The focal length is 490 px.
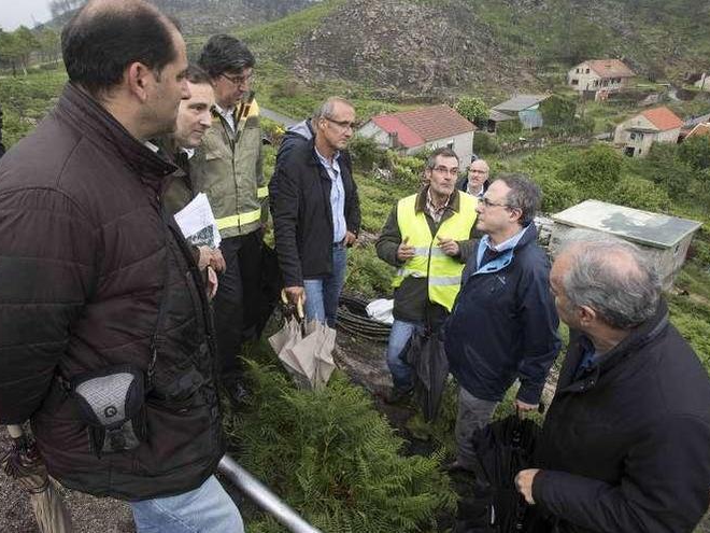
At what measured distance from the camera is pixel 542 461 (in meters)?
2.40

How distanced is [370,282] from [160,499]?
5.66 m

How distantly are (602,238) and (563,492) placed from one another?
3.55 ft

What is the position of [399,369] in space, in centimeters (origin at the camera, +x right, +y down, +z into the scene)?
(38, 89, 432)

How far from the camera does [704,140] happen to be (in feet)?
135

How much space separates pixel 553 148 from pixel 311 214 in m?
45.6

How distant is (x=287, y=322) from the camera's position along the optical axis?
11.2ft

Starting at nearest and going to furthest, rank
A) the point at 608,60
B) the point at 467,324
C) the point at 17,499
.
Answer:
1. the point at 17,499
2. the point at 467,324
3. the point at 608,60

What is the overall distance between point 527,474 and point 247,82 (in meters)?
2.73

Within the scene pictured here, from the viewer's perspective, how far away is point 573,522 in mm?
2179

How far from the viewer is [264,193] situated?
3.65 m

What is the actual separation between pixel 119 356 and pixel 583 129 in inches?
2119

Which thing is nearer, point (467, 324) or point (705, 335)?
point (467, 324)

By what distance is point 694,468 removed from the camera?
6.06 feet

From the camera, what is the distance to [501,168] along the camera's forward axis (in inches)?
1439

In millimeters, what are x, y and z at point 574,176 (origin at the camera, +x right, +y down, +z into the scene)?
(14350, -5933, 33608)

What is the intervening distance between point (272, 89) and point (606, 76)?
1626 inches

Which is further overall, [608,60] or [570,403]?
[608,60]

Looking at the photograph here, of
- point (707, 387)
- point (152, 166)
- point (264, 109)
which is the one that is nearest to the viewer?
point (152, 166)

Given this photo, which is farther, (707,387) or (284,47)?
(284,47)

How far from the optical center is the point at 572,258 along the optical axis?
2.18 meters

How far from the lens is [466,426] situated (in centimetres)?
369

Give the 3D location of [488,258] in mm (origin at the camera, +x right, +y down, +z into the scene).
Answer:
(878, -50, 3344)
